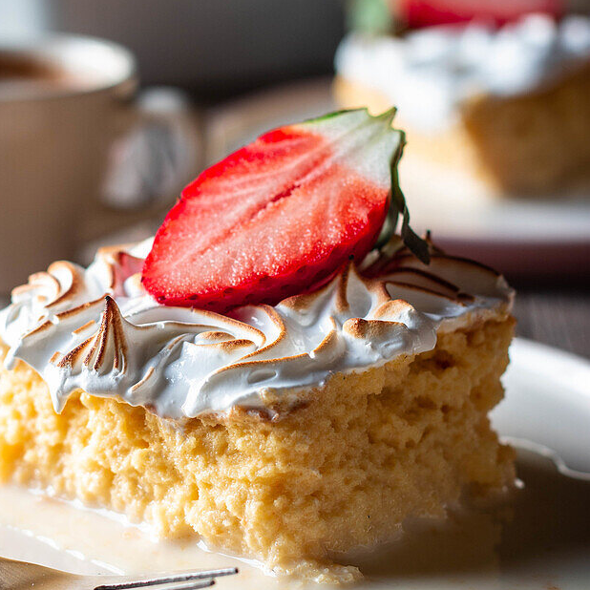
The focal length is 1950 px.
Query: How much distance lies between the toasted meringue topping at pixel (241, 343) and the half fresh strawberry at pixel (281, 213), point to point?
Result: 2.8 cm
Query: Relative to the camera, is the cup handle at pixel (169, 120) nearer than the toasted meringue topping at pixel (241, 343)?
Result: no
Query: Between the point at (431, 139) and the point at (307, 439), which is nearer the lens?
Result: the point at (307, 439)
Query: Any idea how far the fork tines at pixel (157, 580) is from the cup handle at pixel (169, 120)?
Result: 20.4 cm
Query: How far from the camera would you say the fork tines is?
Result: 27.6 cm
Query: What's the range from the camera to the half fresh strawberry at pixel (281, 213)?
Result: 31.0 cm
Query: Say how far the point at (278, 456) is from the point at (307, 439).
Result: 0.5 cm
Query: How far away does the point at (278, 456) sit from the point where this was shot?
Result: 28.9 cm
